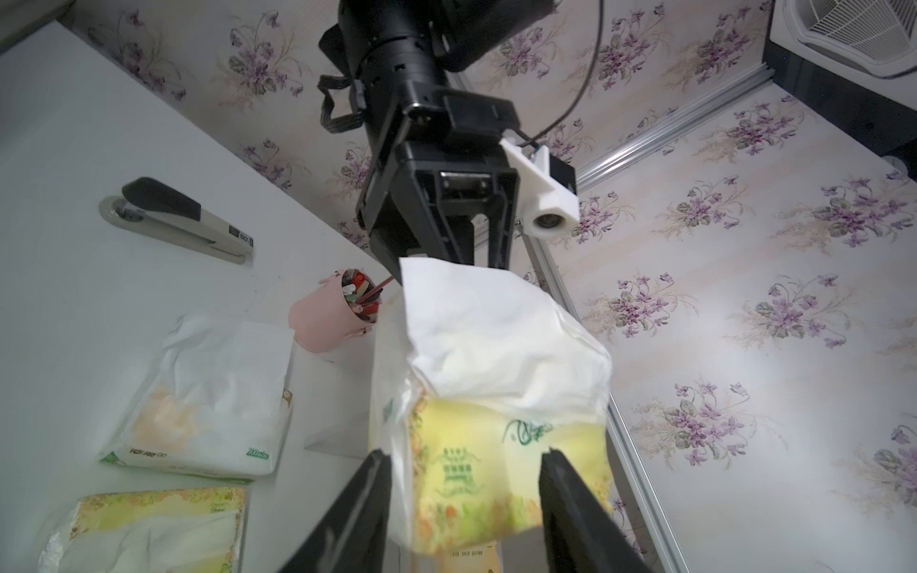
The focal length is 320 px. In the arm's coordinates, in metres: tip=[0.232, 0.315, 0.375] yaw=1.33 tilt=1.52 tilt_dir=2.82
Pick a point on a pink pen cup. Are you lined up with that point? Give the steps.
Pink pen cup: pixel (327, 313)
Spot straight below the gripper: (442, 476)
Error right in the image ≈ 0.063 m (measured in the arm's xy plane; from this camera angle, the point appears left of the landing spot)
Error up in the image ≈ 0.339 m
Image right, in the arm's axes = (cos(yaw), sin(yaw)) = (cos(1.33), sin(1.33)) = (0.238, 0.971)
Image up, in the arm's axes = (-sin(yaw), cos(yaw)) = (-0.971, 0.238)
Move = error right × image right + error up × image up = 0.063 × (0.238, 0.971) + 0.339 × (-0.971, 0.238) = (-0.314, 0.142) m
Target = tip + move = (0.232, 0.315) + (-0.314, 0.142) = (-0.082, 0.457) m
Length of the move = √((-0.314)² + 0.142²) = 0.345 m
Lined up (within 0.02 m)? 0.345 ≥ 0.02, so no
